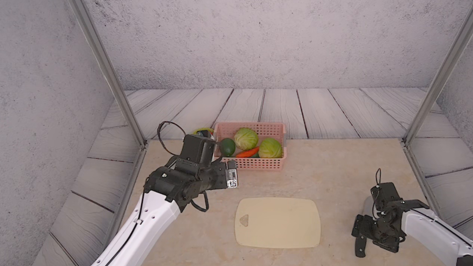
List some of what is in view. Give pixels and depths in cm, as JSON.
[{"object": "orange carrot", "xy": [248, 153], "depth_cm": 117.5}, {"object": "dark green avocado", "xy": [226, 146], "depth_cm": 116.8}]
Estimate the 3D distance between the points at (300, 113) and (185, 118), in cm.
47.8
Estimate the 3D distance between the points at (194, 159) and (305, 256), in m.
0.534
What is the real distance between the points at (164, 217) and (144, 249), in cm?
5.8
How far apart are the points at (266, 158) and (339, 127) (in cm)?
37.5
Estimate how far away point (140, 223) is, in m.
0.460
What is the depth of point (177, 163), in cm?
56.9
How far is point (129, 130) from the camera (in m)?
1.190
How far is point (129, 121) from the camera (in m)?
1.154
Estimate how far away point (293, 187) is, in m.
1.088
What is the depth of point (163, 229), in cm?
49.6
